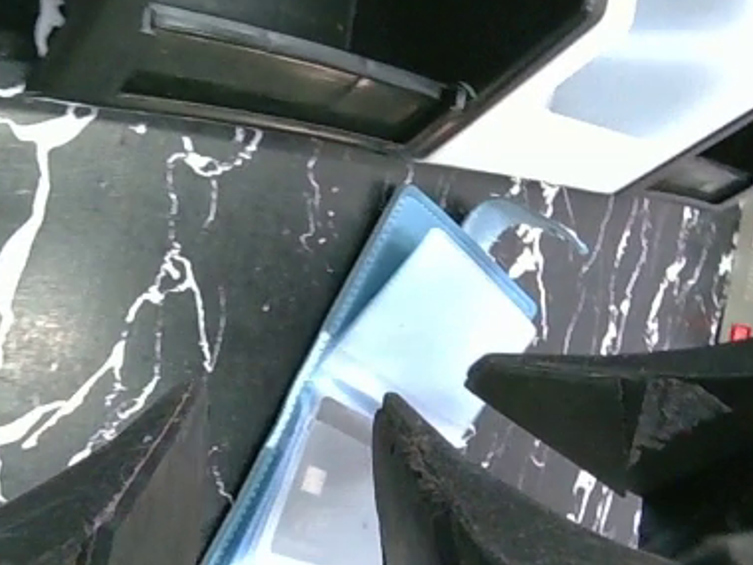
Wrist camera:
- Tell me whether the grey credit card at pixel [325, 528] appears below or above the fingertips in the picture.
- below
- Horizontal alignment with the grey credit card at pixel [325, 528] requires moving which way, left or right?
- right
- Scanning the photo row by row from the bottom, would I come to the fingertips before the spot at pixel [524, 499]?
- no
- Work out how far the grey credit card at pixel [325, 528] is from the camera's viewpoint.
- around 10.6 inches
